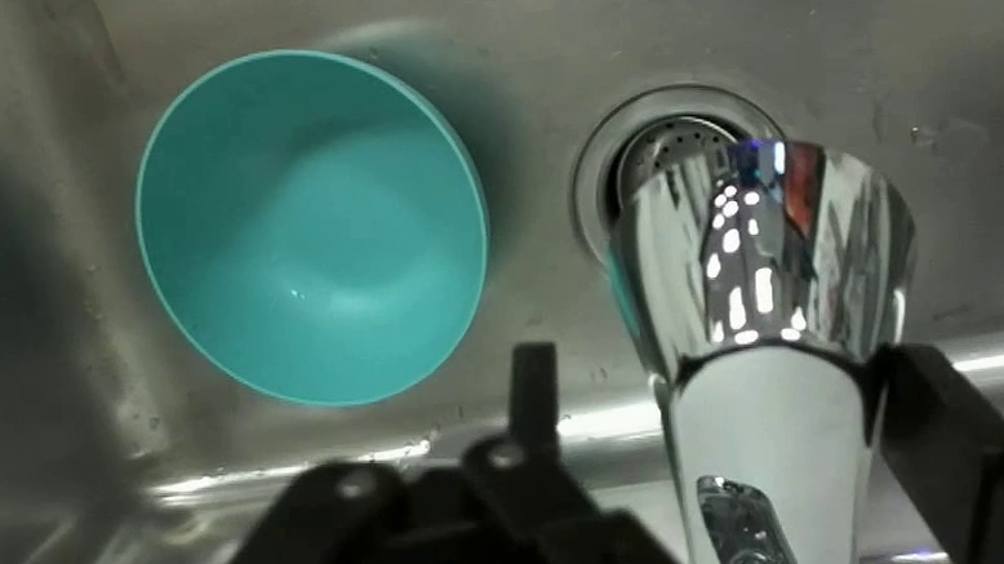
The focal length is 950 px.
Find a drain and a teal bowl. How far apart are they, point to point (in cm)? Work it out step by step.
Drain: at (683, 120), depth ≈ 46.5 cm
Teal bowl: at (310, 201), depth ≈ 49.6 cm
Gap in the image plane ≈ 19.4 cm
Depth gap = 49.6 - 46.5 = 3.1 cm
Straight-line distance = sqrt(gap in the image plane^2 + depth gap^2) = sqrt(19.4^2 + 3.1^2) = 19.6 cm
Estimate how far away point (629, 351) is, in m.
0.506
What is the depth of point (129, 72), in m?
0.494
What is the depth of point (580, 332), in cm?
50.8
